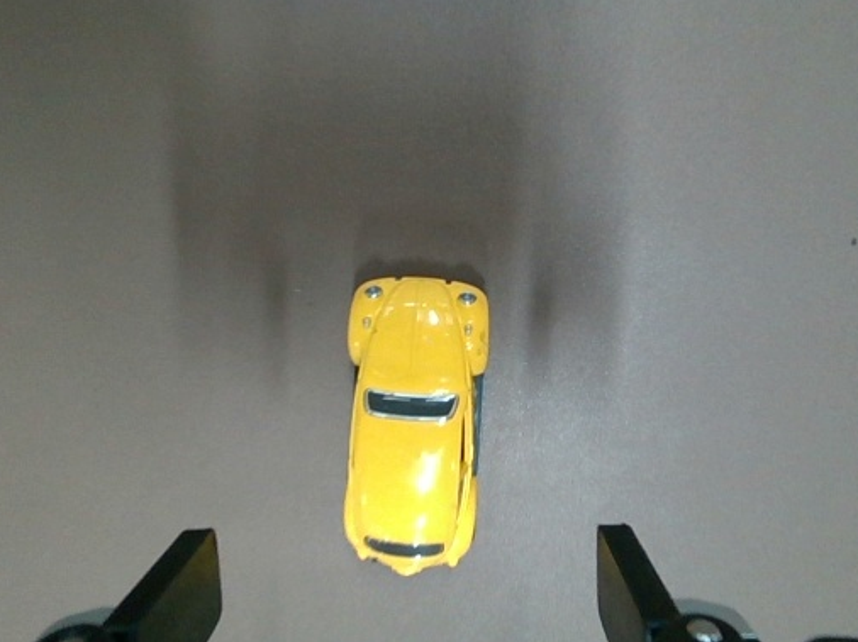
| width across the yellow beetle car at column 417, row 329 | 38 mm |
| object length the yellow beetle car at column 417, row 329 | 92 mm |
